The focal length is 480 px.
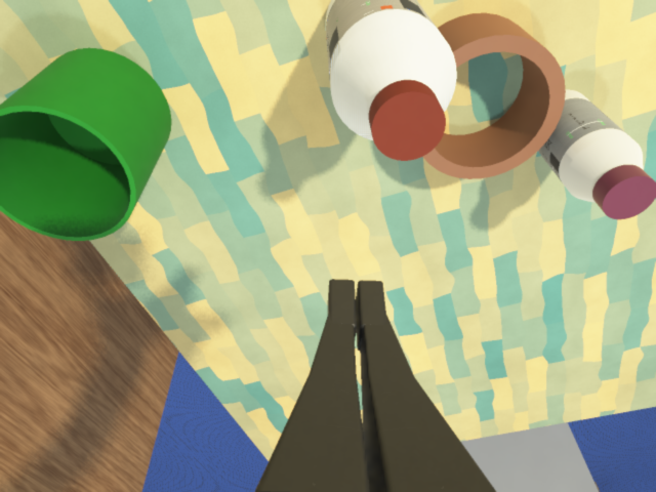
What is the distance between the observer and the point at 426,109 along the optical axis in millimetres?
189

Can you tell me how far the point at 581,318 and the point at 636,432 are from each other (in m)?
2.279

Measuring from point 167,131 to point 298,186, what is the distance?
0.350 ft

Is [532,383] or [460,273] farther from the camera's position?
[532,383]

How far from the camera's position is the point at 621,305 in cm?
48.8

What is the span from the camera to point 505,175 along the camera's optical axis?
38.6 cm

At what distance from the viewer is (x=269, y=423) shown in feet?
1.999

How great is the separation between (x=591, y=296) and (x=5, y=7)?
0.535 m

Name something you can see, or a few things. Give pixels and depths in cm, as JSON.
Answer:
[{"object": "mug", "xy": [68, 159], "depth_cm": 34.5}, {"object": "bottle", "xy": [390, 74], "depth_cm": 20.1}]

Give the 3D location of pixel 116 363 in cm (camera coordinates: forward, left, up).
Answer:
(77.1, 34.0, -18.8)

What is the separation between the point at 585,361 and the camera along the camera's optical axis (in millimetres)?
545

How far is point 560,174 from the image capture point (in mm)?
312

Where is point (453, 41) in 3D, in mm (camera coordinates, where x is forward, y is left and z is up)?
(285, -75, 121)

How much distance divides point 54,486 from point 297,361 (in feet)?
1.179

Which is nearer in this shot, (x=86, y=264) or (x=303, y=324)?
(x=303, y=324)

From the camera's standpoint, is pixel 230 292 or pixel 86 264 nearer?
pixel 230 292

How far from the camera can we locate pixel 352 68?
214mm

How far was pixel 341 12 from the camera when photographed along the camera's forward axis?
25.6cm
